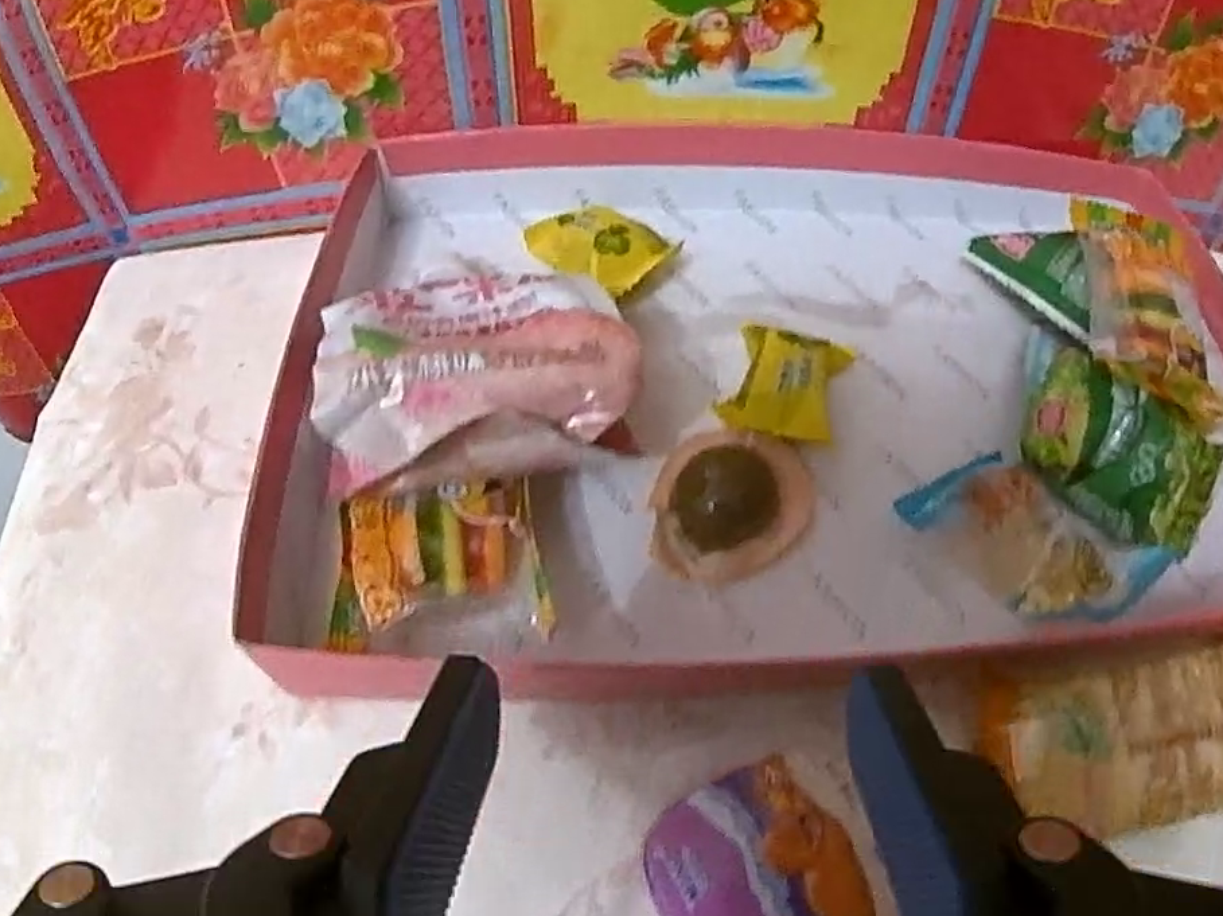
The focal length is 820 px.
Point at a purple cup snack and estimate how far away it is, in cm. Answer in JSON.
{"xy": [764, 879], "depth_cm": 14.3}
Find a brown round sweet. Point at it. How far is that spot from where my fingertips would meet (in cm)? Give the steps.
Where the fingertips would meet: pixel (665, 678), depth ≈ 13.1 cm
Brown round sweet: pixel (727, 497), depth ≈ 19.5 cm
Forward = object depth − fingertip depth = 19.5 − 13.1 = 6.4 cm
Right of the fingertips ≈ 1.4 cm
Down from the fingertips ≈ -2.7 cm
Straight-line distance = √(forward² + right² + down²) = √(6.4² + 1.4² + (-2.7)²) = 7.1 cm
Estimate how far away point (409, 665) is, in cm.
15.1
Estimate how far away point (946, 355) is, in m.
0.24
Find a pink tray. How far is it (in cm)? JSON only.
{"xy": [824, 193], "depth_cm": 26.7}
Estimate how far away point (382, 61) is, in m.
0.21
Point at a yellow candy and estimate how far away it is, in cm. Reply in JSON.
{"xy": [779, 400], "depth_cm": 20.5}
